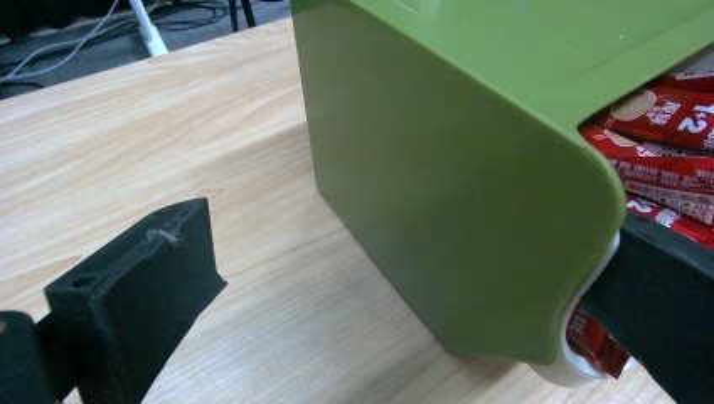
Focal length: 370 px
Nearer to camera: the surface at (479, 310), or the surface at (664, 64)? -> surface at (664, 64)
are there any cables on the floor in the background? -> yes, there are some cables on the floor at the top left.
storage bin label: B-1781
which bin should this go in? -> bin B-1781
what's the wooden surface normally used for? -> it's a table top, used for putting things on or working at.
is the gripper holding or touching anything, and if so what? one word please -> box
